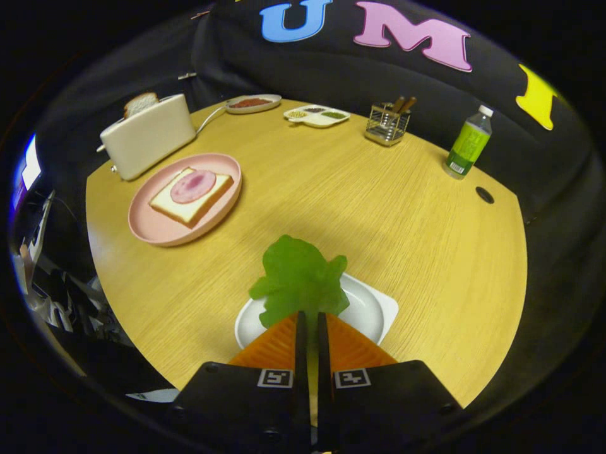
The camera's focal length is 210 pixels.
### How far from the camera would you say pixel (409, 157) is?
The camera is 39.0 cm from pixel (409, 157).

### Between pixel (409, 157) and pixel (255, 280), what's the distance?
Looks like 41.4 cm.

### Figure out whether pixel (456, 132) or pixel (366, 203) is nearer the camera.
Pixel (366, 203) is in front.

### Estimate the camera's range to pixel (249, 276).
Somewhere near 22.0 cm.

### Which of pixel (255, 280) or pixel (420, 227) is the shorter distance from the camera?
Should be pixel (255, 280).

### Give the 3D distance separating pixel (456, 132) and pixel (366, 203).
I'd say 46.2 cm.

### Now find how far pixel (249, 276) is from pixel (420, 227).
Around 24.2 cm.

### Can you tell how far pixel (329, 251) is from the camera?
It's 24.1 cm away.

